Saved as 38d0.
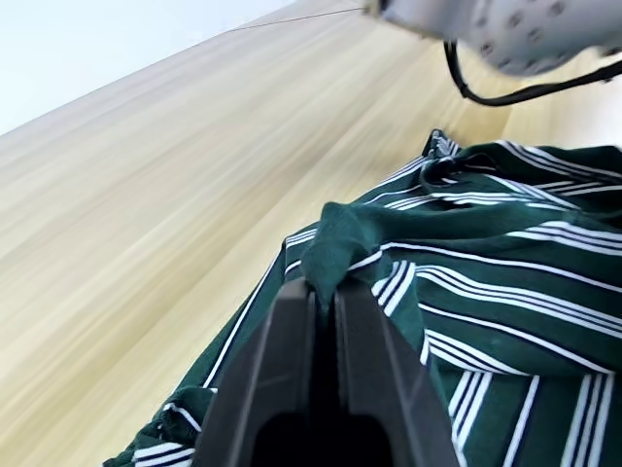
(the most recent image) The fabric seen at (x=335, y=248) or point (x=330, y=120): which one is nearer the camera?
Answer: The fabric seen at (x=335, y=248)
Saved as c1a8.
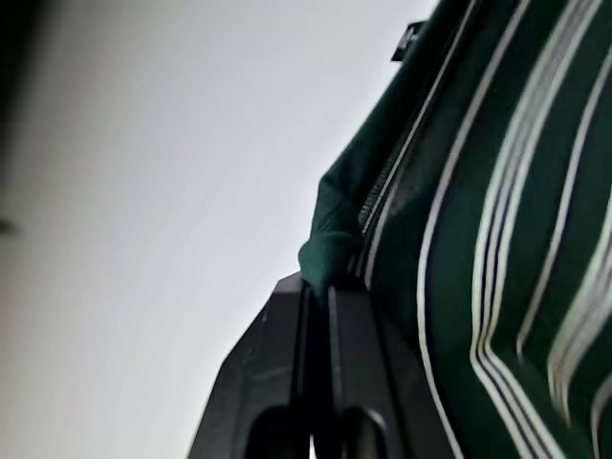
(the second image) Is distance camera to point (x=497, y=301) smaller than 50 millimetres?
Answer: No
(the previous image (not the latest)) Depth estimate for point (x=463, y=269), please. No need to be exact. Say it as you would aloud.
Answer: One hundred forty-five millimetres
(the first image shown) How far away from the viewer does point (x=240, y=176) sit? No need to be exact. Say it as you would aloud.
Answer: Two hundred eighty-six millimetres
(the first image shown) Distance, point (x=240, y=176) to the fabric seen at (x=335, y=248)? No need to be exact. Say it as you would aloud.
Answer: Two hundred nineteen millimetres
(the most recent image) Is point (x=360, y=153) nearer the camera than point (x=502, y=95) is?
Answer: Yes
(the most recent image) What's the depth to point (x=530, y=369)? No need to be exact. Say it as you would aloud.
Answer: One hundred seventeen millimetres
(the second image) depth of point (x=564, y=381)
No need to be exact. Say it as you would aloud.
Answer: One hundred eleven millimetres
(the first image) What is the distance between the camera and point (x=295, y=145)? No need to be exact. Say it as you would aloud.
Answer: Three hundred thirteen millimetres
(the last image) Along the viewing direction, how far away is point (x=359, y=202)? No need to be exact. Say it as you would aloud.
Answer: Ninety-four millimetres
